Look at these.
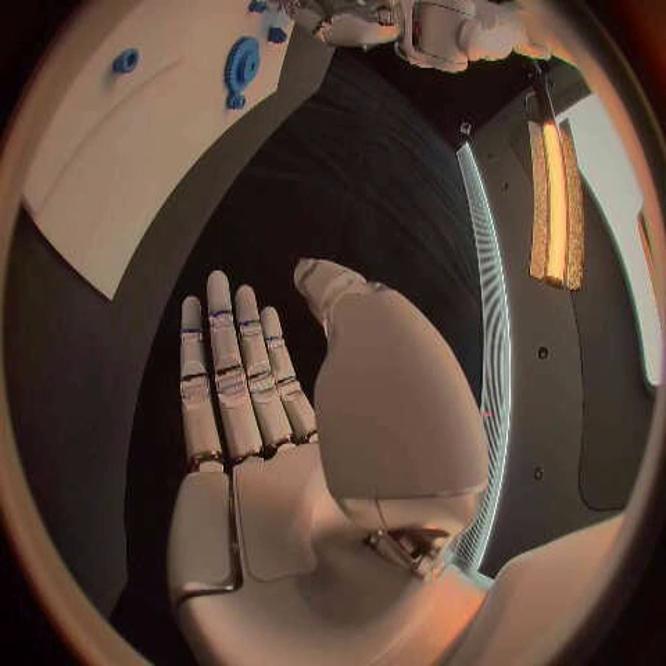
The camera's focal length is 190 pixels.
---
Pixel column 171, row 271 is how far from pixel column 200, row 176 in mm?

119 millimetres

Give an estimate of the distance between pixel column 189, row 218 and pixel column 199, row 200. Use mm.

27 millimetres

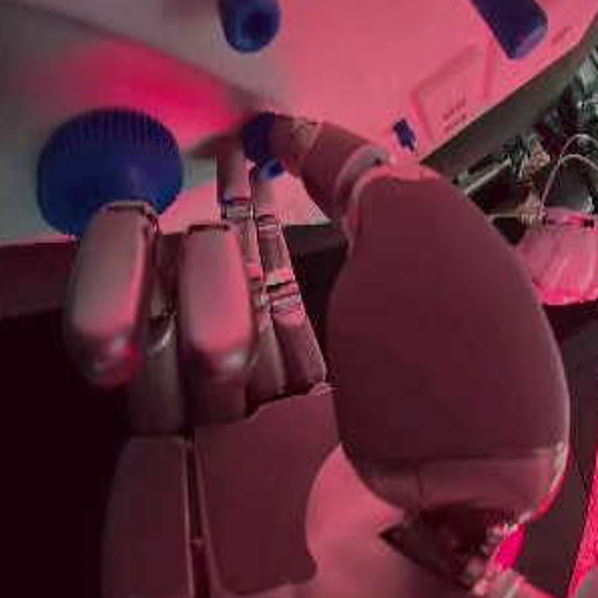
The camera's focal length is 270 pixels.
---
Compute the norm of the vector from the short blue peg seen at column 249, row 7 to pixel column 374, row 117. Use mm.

137 millimetres

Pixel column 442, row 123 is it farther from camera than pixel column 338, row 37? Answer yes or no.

Yes

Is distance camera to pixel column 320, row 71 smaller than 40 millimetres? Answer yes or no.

No

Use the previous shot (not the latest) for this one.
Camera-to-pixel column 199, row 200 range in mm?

215 millimetres

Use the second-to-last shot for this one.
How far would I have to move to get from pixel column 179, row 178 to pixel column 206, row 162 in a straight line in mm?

56 millimetres

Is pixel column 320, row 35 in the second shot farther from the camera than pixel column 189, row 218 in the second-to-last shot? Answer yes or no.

No

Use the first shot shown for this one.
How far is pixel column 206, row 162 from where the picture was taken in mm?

184 millimetres

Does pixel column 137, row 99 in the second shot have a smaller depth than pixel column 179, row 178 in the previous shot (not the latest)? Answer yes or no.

Yes

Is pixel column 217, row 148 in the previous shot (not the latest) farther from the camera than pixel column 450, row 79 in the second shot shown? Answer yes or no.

Yes

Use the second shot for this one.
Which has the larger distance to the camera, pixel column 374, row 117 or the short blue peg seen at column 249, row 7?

Pixel column 374, row 117

